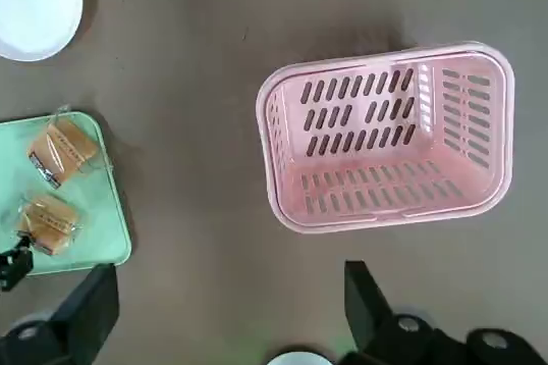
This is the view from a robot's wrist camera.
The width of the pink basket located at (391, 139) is 19.6 cm.
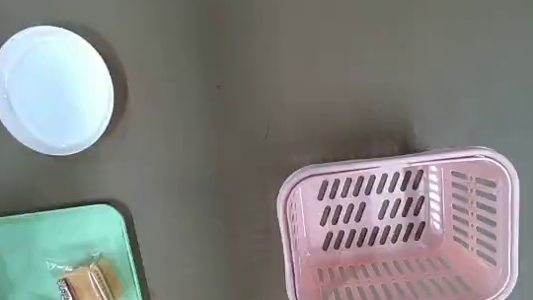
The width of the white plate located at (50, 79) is 18.5 cm.
